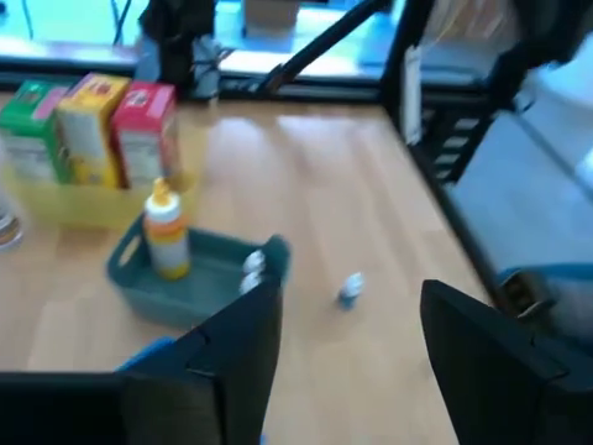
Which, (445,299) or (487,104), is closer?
(445,299)

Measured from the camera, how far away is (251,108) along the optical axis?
0.663 meters

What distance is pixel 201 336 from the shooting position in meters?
0.071

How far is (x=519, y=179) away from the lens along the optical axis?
205.3cm

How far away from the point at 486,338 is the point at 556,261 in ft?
6.384

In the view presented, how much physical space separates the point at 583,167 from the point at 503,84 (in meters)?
1.952

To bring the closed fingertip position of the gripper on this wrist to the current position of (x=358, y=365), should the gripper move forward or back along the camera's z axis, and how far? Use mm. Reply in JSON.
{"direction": "forward", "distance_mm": 275}

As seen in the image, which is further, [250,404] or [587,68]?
[587,68]

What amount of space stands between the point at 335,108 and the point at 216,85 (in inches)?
8.09

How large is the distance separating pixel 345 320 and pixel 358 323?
15 millimetres

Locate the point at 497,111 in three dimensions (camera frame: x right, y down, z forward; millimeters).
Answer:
(397, -219, 771)

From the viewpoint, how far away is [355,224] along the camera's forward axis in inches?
20.22

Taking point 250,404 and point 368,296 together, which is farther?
point 368,296

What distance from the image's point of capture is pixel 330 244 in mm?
484

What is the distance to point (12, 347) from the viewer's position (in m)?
0.352

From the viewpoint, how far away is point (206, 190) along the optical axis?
1.694 ft

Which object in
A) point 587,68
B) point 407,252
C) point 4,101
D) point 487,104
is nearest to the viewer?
point 407,252

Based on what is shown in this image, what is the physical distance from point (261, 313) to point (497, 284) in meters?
0.457

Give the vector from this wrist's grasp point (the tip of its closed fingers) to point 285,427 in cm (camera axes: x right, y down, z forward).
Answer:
(-2.4, 15.3, 22.8)

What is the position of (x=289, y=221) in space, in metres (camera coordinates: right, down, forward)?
(-0.008, -0.001, 0.501)

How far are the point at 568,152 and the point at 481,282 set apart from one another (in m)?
2.368

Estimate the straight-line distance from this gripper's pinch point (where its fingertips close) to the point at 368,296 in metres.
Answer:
0.343

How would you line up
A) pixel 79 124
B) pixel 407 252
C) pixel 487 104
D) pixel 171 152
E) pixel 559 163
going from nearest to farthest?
pixel 79 124 → pixel 171 152 → pixel 407 252 → pixel 487 104 → pixel 559 163

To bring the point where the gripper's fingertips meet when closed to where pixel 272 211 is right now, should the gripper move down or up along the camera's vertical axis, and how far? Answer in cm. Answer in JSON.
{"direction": "up", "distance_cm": 3.3}

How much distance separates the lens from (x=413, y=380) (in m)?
0.380

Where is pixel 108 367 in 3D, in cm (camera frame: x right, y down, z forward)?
(-16.3, 12.6, 35.1)

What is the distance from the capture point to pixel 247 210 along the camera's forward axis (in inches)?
19.78
